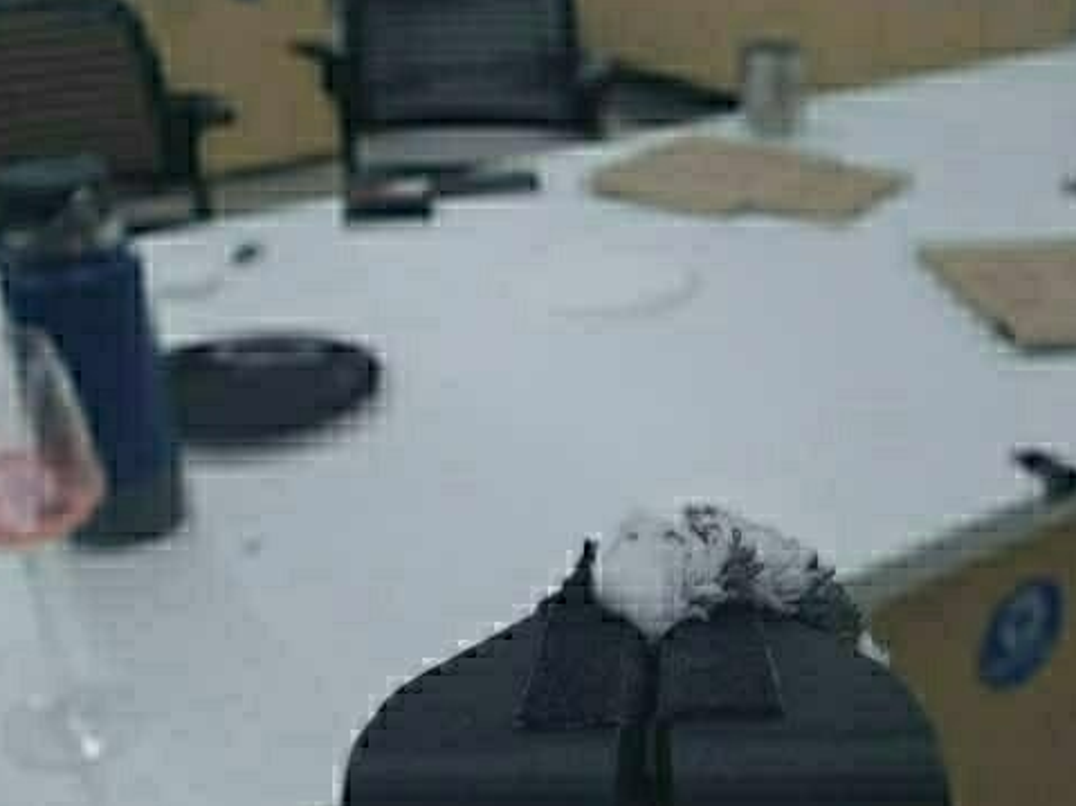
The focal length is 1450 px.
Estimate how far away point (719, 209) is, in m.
1.483
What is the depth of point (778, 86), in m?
1.717
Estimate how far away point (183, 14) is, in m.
4.175
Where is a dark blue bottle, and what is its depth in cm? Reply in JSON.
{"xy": [68, 268], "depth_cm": 83.7}
